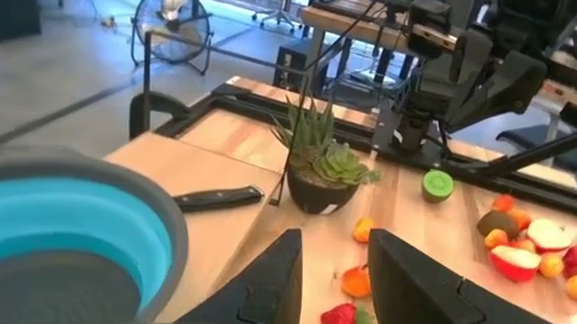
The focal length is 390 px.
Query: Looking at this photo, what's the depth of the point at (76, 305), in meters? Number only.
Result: 0.29
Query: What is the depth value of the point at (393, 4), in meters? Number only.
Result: 1.67
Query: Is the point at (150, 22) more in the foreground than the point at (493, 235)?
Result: no
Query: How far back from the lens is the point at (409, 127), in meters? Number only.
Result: 0.67
